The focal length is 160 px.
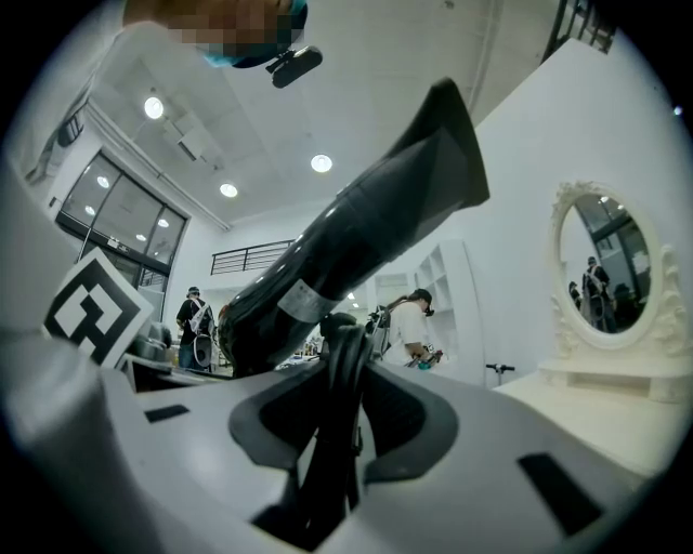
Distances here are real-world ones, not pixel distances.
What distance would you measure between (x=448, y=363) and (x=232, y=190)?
649.5 centimetres

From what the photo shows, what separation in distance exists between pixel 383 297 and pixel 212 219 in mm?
6377

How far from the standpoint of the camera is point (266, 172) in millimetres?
4090

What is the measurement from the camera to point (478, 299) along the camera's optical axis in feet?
3.983

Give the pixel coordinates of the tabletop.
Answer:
(605, 400)

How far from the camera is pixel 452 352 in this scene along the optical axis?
1381 mm

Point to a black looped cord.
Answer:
[344,357]

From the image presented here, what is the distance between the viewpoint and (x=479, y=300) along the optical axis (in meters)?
1.196

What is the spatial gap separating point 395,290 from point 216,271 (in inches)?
219.26

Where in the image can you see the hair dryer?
(369, 237)

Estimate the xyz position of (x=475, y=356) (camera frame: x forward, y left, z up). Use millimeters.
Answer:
(1082, -1076, -650)

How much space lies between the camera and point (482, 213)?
3.452 feet

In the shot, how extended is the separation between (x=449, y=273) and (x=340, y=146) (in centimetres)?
427.2

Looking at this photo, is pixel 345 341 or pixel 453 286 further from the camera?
pixel 453 286

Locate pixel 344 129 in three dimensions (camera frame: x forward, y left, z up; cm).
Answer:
(320.6, 6.1, 371.6)

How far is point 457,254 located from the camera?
136.0cm

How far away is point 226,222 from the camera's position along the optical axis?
5.184 metres

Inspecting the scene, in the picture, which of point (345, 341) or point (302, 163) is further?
point (302, 163)

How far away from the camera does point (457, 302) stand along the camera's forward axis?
1241 millimetres

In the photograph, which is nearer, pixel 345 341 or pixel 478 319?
pixel 345 341
